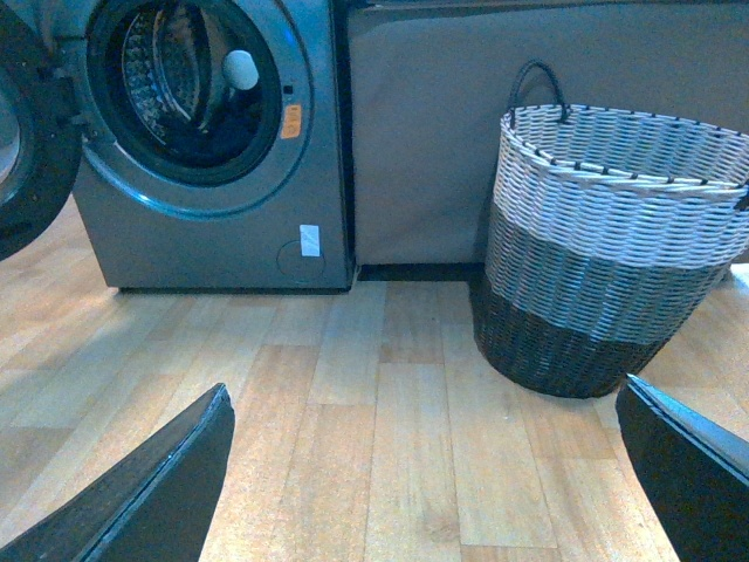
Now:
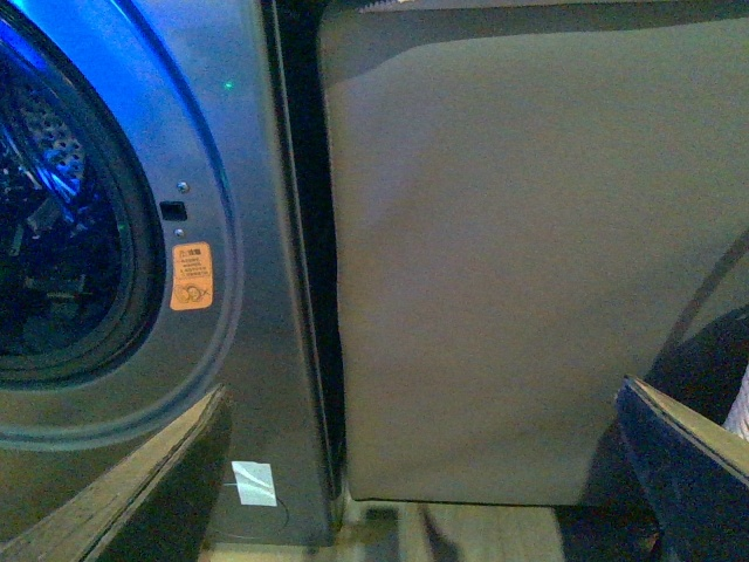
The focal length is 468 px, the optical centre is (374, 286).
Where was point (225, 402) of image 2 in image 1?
on the gripper
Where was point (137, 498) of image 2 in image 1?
on the gripper
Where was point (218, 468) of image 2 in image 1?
on the gripper
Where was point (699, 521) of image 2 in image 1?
on the gripper
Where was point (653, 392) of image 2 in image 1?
on the gripper
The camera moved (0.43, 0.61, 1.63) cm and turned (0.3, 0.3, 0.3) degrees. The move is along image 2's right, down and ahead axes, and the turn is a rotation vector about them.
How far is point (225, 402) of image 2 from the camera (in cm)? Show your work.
Match in image 1: it moves with the camera, so can't triangulate
Depth ~ 9.8 cm
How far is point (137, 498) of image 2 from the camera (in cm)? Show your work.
Match in image 1: it moves with the camera, so can't triangulate
Depth ~ 6.8 cm
